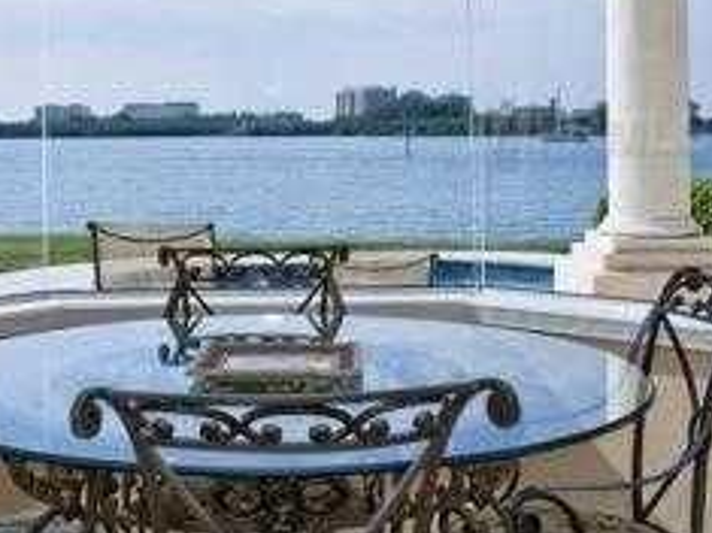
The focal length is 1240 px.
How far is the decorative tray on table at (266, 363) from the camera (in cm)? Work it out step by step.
Edges: (191, 366), (361, 369)
True size ≈ 31.3 cm
Apparent size = √((361 - 191)² + (369 - 366)²) = 170 px
Distance from the camera = focal length · true size / apparent size = 1240 · 31.3 / 170 = 228.3 cm
